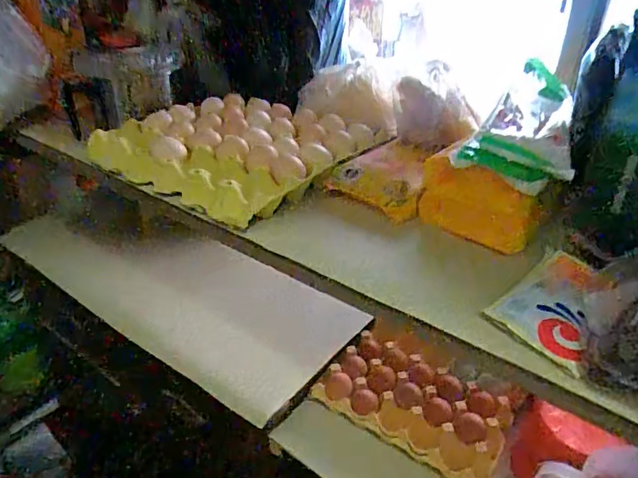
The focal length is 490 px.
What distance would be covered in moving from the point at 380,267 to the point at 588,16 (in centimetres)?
49.3

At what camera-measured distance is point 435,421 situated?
723mm

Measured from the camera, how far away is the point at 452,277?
19.17 inches

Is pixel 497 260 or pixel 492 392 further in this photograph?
pixel 492 392

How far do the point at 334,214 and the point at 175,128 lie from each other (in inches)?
10.69

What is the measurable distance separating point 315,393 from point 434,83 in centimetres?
50.3

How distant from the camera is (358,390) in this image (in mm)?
766

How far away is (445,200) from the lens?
0.50 metres

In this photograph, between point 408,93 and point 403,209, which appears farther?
point 408,93

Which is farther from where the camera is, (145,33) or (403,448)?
(145,33)

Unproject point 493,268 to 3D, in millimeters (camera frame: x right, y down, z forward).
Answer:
(169, 28, 472)

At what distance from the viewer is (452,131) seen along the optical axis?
2.062 ft

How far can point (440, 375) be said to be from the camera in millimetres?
794

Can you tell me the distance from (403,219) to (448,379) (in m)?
0.36

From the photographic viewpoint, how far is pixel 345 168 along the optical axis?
1.891 ft

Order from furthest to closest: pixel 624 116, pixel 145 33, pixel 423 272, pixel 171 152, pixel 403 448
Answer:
pixel 145 33
pixel 403 448
pixel 171 152
pixel 423 272
pixel 624 116

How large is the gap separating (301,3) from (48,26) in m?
0.40

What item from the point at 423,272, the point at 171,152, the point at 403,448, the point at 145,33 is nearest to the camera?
the point at 423,272

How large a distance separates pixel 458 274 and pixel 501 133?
5.59 inches

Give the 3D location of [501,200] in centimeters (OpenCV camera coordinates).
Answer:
(17.8, -3.8, 47.1)

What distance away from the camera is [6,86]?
2.212 feet

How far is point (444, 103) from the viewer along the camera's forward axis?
0.60 meters

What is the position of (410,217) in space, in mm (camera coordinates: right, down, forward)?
(100, -23, 529)
